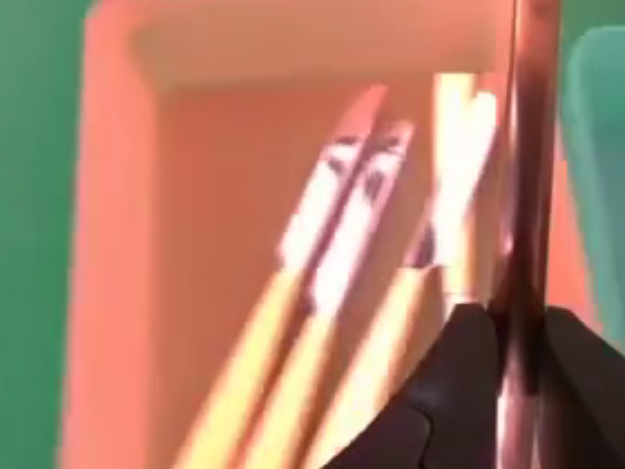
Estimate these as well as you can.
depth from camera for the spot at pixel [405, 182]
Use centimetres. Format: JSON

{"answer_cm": 35.0}

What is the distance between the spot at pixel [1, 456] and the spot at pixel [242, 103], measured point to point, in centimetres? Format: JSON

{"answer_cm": 18.6}

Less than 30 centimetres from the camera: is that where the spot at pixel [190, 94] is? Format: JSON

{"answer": false}

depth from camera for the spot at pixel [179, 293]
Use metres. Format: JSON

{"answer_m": 0.339}

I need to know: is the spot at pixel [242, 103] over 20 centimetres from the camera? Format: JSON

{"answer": true}

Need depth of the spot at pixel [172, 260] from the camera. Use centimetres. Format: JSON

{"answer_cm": 34.5}

